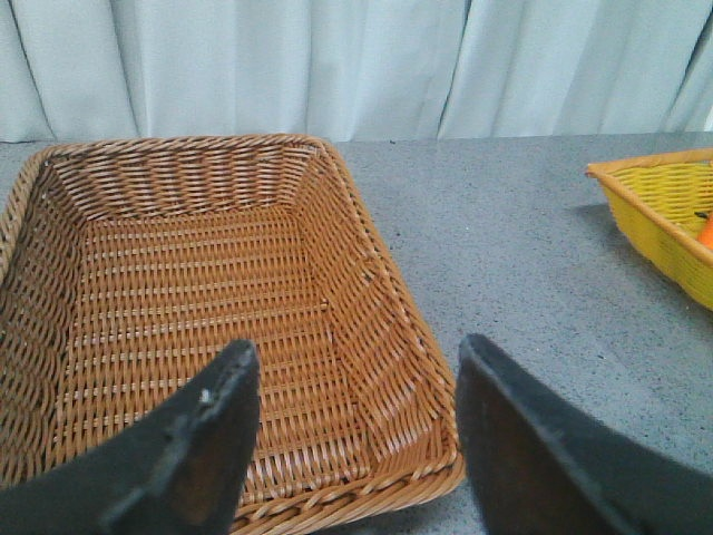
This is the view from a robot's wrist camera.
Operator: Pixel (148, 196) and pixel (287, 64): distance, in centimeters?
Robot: Just about 20.9 centimeters.
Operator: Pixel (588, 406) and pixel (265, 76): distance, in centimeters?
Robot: Just about 42.0 centimeters.
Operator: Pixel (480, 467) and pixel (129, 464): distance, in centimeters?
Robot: Just about 6.0 centimeters.
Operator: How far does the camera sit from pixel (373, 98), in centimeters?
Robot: 59.9 centimeters.
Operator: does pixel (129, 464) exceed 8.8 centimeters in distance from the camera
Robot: No
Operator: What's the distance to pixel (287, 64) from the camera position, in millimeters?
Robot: Depth: 563 millimeters.
